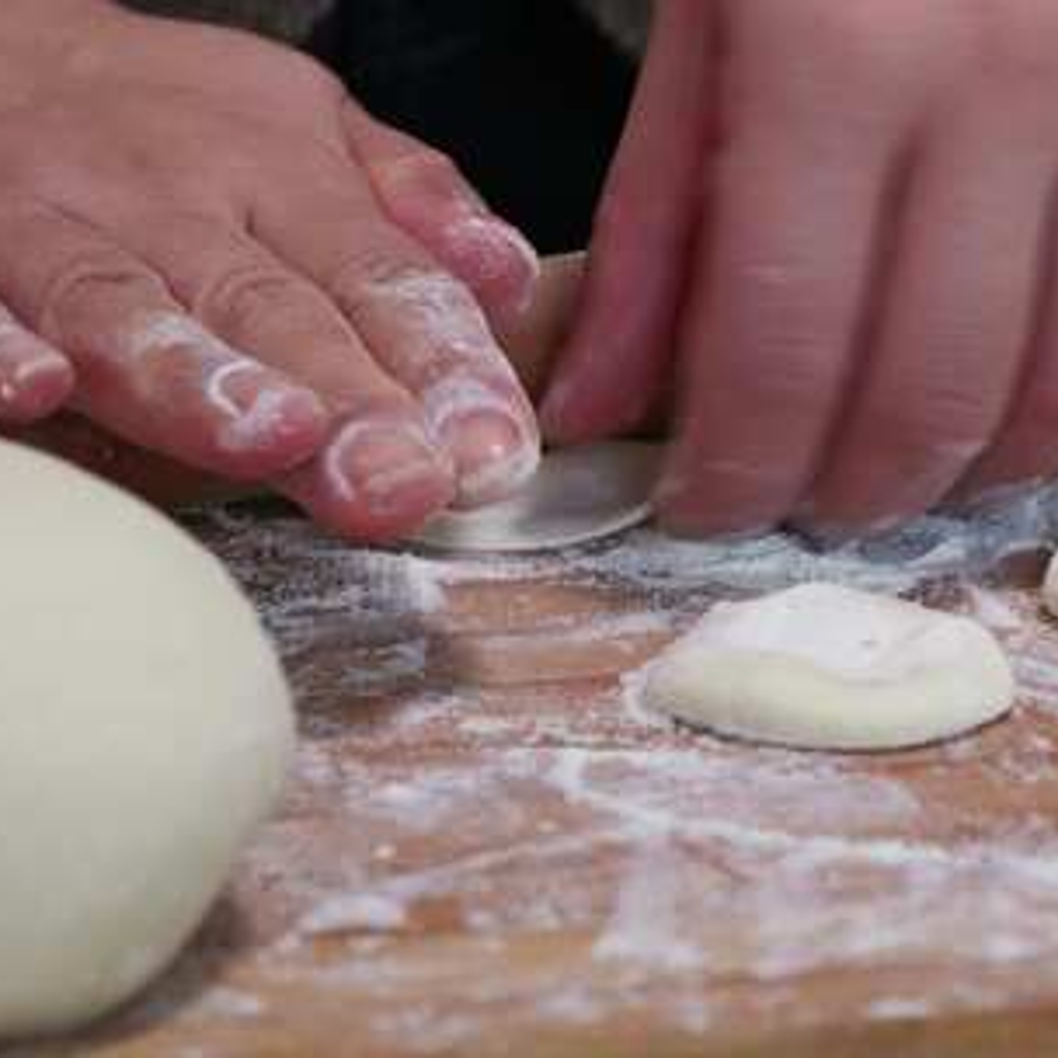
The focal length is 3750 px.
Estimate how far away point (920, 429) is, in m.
0.550
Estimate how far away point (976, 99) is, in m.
0.536
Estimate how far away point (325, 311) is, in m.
0.537
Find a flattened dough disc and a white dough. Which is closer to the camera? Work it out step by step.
Flattened dough disc: at (558, 502), depth ≈ 58.1 cm
White dough: at (833, 673), depth ≈ 51.0 cm
Depths: 51.0 < 58.1
Answer: white dough
